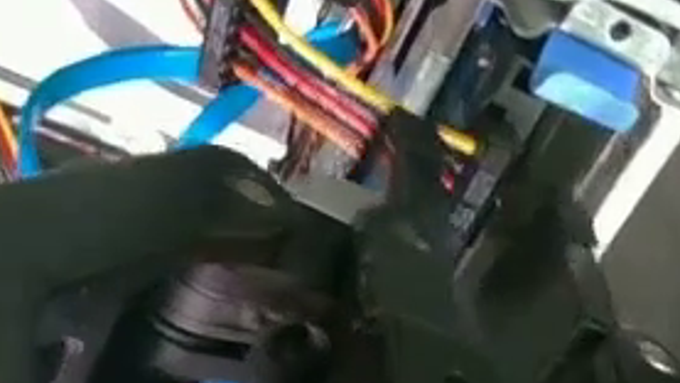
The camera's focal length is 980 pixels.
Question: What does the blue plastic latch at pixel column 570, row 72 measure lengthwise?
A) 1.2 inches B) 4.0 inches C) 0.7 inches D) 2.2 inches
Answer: C

